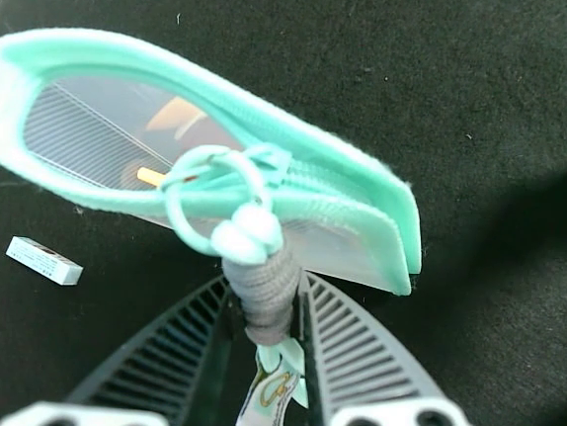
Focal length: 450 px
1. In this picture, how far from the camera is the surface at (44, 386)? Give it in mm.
341 mm
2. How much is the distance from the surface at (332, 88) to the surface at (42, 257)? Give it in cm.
24.8 cm
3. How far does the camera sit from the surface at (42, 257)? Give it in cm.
34.1 cm
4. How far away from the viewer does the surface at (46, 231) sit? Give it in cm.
35.3 cm
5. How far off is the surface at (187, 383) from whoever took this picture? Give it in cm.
9.1 cm
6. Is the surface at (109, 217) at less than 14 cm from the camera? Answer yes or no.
no
